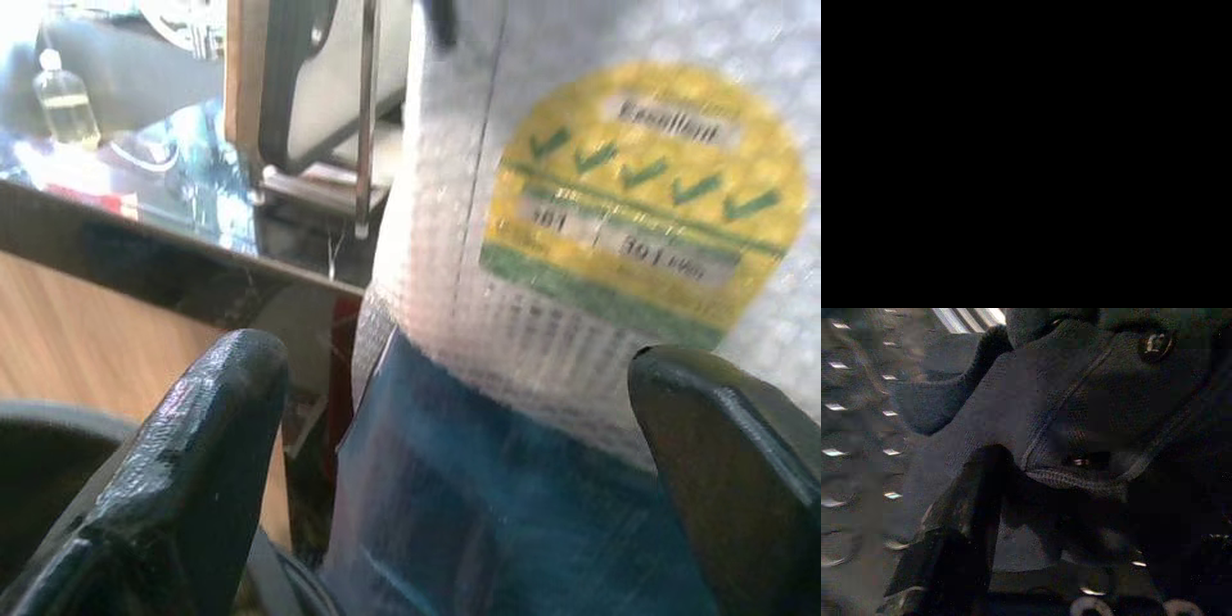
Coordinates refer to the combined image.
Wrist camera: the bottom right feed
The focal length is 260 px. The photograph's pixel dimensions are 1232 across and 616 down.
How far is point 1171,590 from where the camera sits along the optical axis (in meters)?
0.061

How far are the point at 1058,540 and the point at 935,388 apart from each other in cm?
7.6

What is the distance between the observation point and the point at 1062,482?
0.256 feet

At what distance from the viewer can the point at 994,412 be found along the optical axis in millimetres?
90

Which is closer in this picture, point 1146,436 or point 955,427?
point 1146,436

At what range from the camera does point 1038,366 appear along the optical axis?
0.075m

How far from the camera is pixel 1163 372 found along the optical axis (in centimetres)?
6.8

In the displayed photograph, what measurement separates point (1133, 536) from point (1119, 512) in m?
0.015

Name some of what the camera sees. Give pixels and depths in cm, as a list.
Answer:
- dark denim garment (1079, 424): 7.2 cm

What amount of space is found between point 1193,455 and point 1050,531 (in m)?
0.054

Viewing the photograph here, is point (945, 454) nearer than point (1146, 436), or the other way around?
point (1146, 436)

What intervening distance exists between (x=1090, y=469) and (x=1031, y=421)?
0.023 meters

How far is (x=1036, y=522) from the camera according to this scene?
97mm

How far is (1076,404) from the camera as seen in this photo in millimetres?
71

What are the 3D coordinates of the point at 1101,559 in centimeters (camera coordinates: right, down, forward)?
(2.9, 3.9, 10.0)

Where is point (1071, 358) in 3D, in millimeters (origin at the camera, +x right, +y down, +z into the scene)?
(12, -28, 71)

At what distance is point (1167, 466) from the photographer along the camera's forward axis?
0.077 meters
